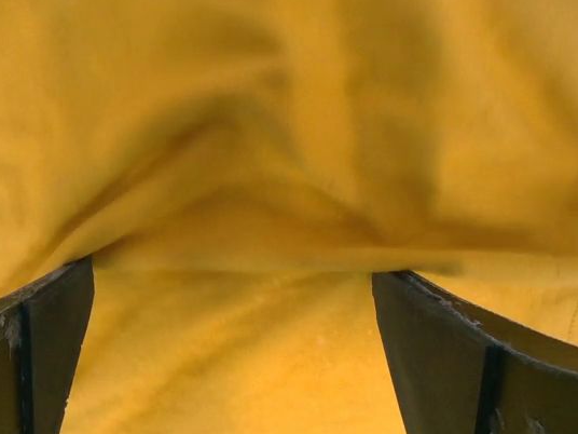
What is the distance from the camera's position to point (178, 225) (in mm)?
140

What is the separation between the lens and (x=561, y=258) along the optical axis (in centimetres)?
14.6

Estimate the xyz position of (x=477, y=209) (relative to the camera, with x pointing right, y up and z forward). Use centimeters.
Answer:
(5.4, 0.2, 14.0)

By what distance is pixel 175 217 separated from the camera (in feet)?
0.458

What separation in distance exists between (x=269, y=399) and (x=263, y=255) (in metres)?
0.062

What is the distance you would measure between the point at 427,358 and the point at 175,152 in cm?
8.5

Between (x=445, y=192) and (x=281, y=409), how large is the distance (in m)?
0.097

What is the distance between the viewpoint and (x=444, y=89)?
12.5cm

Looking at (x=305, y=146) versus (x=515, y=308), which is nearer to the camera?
(x=305, y=146)

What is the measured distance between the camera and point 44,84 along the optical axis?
0.406ft

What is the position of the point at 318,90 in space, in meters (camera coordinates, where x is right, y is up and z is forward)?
(0.008, 0.034, 0.127)

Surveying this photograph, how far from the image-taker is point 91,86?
125mm

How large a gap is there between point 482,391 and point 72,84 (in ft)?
0.402

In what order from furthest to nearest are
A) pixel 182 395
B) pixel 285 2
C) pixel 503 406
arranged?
pixel 182 395
pixel 285 2
pixel 503 406

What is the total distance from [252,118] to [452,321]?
71mm

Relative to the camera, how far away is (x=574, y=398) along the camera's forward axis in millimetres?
65

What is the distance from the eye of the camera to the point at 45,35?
119 millimetres

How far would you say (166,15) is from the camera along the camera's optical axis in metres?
0.118

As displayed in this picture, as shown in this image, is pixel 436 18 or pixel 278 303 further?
pixel 278 303

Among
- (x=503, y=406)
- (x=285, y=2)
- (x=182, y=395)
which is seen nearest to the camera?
(x=503, y=406)

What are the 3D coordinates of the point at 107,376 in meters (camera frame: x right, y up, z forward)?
(-0.065, -0.057, 0.162)

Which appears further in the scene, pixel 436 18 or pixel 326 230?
pixel 326 230

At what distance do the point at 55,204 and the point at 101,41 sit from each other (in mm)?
51
